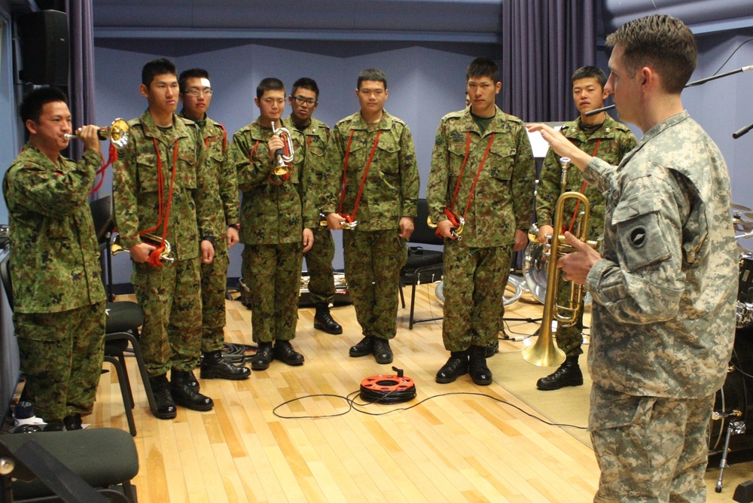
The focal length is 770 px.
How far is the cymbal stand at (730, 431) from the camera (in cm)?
333.4
